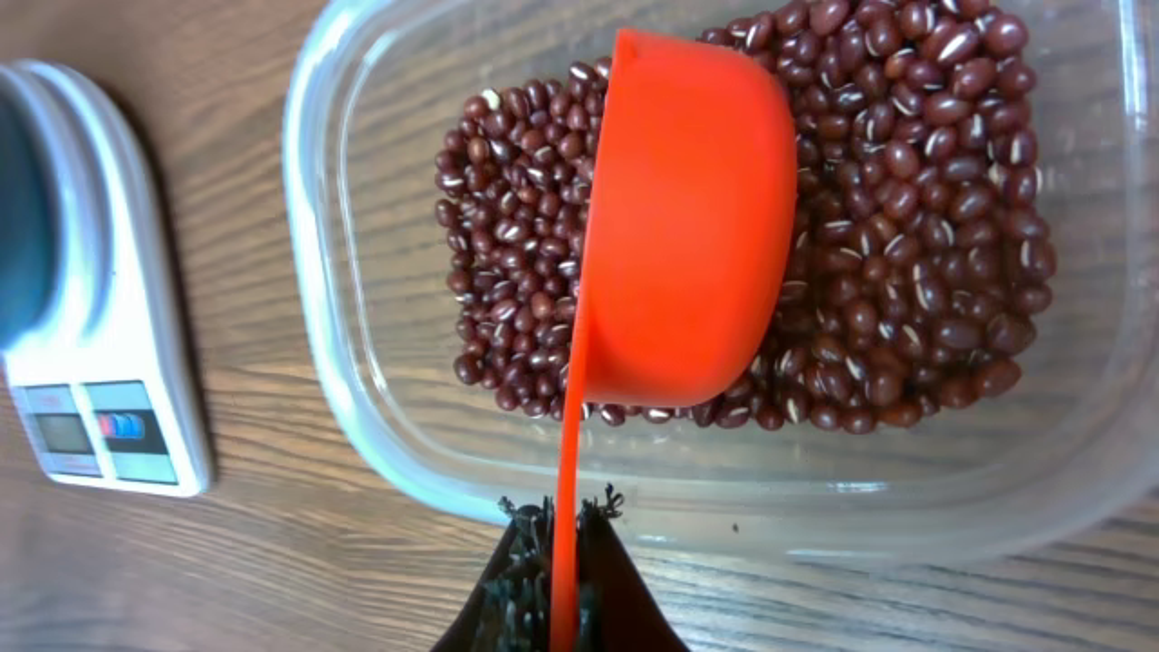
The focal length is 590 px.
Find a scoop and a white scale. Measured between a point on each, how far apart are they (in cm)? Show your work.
Scoop: pixel (694, 187), depth: about 9.8 cm
White scale: pixel (98, 363), depth: about 28.9 cm
Difference across the image: about 26.0 cm
Depth difference = 28.9 - 9.8 = 19.1 cm
Distance = sqrt(difference across the image^2 + depth difference^2) = sqrt(26.0^2 + 19.1^2) = 32.3 cm
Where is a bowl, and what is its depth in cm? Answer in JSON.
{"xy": [967, 488], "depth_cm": 14.5}
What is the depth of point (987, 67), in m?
0.103
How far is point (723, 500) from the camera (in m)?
0.174
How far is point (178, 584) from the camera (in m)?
0.327
